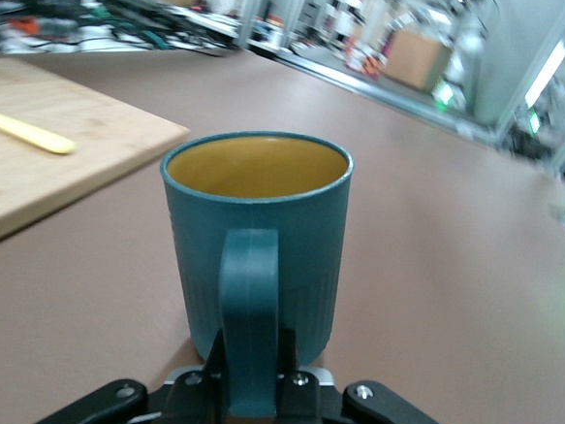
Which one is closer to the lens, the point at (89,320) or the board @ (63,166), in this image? The point at (89,320) sits closer.
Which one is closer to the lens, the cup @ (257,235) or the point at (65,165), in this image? The cup @ (257,235) sits closer.
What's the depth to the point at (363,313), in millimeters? I'd say 273 millimeters.
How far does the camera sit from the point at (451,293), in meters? About 0.341 meters from the camera.
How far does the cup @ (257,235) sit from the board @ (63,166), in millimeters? I'd say 225 millimeters.
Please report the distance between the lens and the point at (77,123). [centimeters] The camera is 35.2 centimeters from the point at (77,123).
